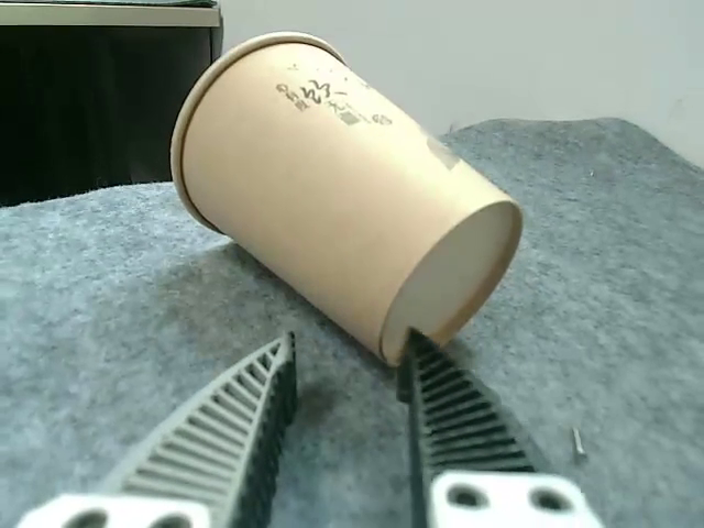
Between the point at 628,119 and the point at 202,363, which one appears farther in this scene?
the point at 628,119

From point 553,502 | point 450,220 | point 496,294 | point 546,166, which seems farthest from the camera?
point 546,166

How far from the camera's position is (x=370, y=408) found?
12.3 centimetres

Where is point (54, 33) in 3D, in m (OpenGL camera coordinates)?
(-0.327, 0.257, -0.571)

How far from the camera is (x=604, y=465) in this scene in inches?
4.64

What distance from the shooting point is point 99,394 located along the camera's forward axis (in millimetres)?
117

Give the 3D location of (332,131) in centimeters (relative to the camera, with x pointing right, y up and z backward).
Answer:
(-0.2, 3.1, -12.3)

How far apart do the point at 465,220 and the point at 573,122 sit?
233 mm

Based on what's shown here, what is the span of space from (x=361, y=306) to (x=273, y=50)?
7.5 cm

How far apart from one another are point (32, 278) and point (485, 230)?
0.130 metres

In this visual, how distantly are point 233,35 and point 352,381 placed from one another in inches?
23.73

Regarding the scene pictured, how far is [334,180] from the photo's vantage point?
0.392ft

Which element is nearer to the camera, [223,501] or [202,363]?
[223,501]

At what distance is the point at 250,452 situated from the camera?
0.088 m

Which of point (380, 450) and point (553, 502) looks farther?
point (380, 450)

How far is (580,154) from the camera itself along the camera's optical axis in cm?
27.3

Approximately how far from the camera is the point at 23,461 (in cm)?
10.1

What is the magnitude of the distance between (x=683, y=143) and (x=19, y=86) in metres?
0.669

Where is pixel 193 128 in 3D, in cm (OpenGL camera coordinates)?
(-4.1, 3.6, -13.8)

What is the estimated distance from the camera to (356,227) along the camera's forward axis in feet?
0.380

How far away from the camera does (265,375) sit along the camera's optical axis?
10.6cm

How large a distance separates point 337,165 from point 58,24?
589 mm

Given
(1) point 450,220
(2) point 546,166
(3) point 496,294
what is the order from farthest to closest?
(2) point 546,166, (3) point 496,294, (1) point 450,220
